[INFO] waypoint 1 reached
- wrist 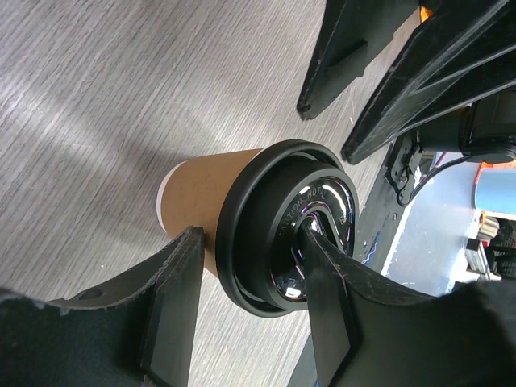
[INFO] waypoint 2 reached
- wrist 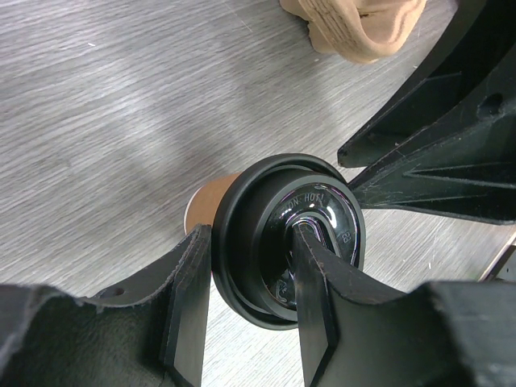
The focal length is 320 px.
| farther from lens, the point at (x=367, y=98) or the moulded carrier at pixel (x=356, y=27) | The point at (x=367, y=98) |
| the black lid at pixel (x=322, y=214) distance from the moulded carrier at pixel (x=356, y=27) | 13.4 cm |
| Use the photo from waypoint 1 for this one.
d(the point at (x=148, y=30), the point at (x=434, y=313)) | 20.4 cm |
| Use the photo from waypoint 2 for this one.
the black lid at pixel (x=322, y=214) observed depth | 15.4 cm |
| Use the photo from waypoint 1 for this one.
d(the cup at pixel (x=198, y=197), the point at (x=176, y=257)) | 6.0 cm |
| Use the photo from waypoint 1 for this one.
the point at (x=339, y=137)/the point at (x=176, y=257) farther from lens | The point at (x=339, y=137) |
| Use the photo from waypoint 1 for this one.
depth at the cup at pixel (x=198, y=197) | 16.0 cm |
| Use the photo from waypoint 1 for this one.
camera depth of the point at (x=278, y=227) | 13.2 cm |
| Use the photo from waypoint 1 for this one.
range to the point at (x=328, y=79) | 14.1 cm |
